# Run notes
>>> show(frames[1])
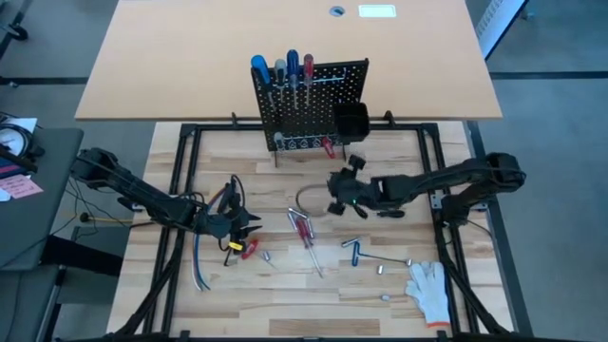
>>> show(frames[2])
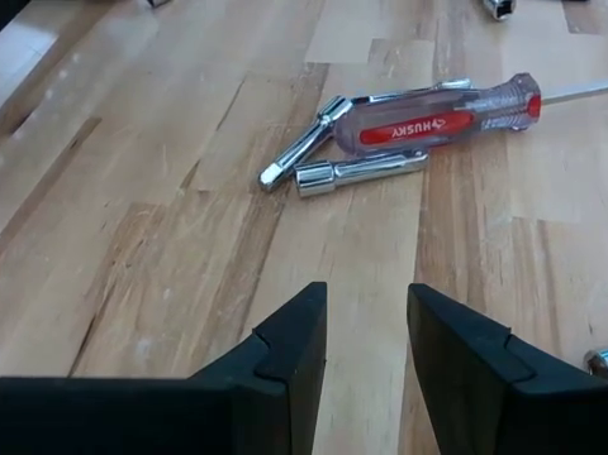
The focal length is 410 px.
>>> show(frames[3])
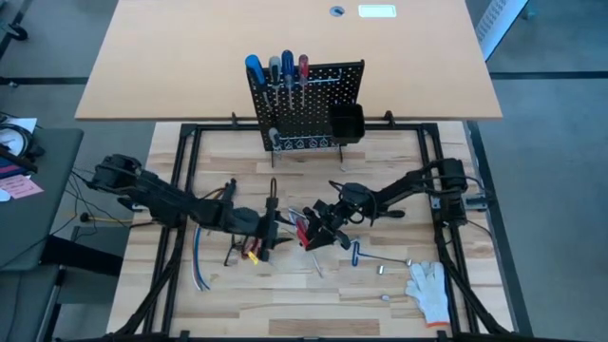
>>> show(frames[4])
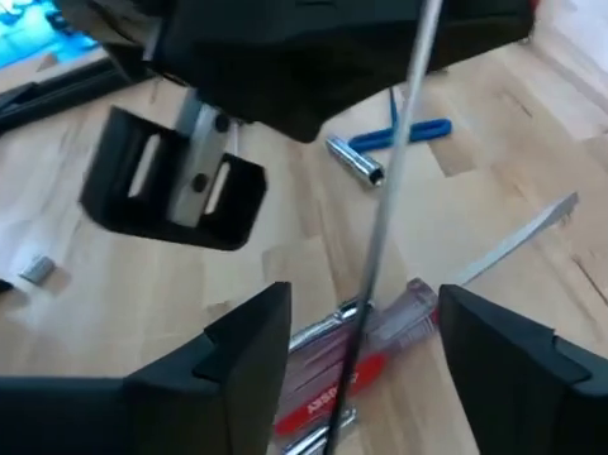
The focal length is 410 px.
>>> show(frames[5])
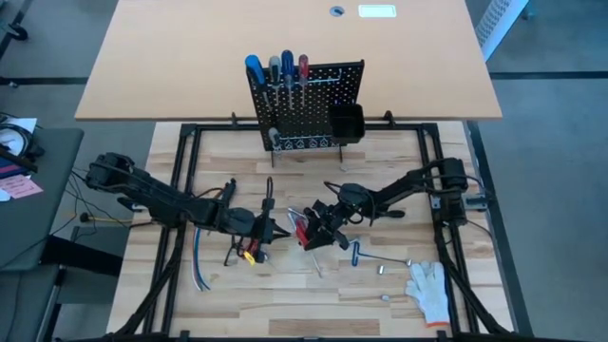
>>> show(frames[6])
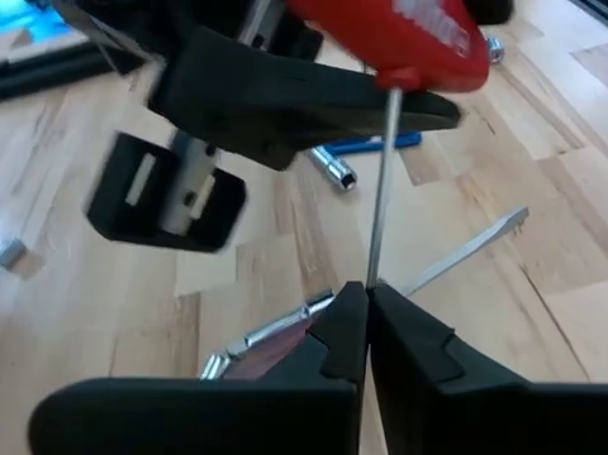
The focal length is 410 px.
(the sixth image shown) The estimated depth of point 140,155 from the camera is 14.5 cm.
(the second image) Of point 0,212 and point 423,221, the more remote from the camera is point 0,212.
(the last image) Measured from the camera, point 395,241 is 26.8 cm away.
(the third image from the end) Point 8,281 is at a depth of 35.8 cm.
